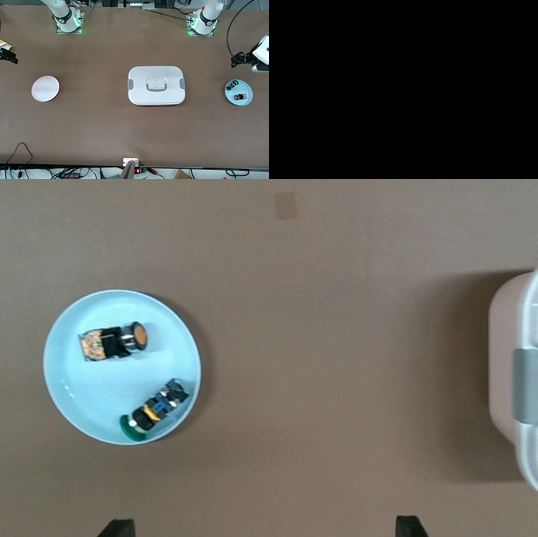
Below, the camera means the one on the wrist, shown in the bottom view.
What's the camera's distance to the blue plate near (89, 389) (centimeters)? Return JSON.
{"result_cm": 53.6}
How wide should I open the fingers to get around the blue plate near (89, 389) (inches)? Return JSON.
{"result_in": 7.5}
